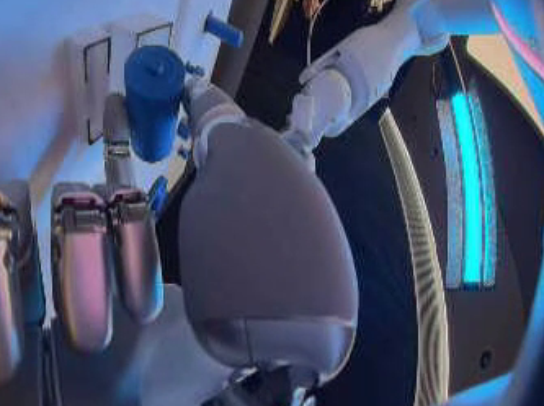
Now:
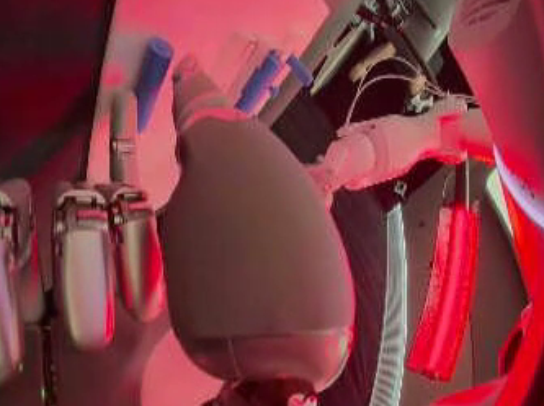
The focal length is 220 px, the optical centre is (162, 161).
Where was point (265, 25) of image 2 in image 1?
[125, 3]
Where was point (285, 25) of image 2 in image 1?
out of view
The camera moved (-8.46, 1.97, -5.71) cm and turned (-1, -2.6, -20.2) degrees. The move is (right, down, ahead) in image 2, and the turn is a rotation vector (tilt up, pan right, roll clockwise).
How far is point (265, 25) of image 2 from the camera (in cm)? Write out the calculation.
Same point in image 1: (125, 3)
Lens distortion: too large to triangulate
Depth: about 17.6 cm
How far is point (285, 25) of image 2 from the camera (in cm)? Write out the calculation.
Same point in image 1: out of view, so can't triangulate
Depth: about 20.2 cm
